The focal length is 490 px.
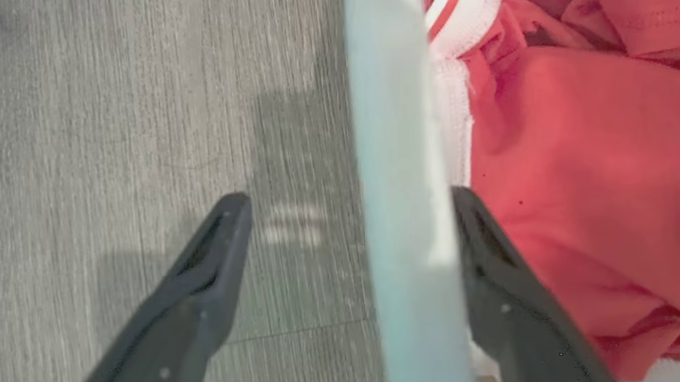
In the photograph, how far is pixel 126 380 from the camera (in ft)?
0.217

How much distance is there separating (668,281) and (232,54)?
0.650 feet

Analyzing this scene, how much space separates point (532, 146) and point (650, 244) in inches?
2.05

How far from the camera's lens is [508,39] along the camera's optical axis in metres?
0.174

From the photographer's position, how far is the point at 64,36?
0.742 ft

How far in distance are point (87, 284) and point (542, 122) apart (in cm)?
20.2

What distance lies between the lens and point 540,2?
0.177 meters

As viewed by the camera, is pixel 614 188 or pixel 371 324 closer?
pixel 614 188

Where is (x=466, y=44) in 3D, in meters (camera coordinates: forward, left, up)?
(0.170, -0.046, 0.053)

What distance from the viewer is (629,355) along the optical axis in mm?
166

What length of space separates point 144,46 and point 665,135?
220 mm

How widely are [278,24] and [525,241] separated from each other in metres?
0.147

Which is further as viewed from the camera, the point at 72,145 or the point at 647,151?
the point at 72,145

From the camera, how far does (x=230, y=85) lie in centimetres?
22.6

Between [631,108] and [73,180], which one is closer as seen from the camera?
[631,108]

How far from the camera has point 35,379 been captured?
8.87 inches

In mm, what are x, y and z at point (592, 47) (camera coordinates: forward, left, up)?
(173, -94, 53)

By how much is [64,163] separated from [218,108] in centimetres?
7.4

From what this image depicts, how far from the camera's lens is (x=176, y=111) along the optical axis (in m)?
0.226

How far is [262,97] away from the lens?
0.741ft

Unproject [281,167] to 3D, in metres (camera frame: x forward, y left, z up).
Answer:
(0.226, 0.026, 0.011)
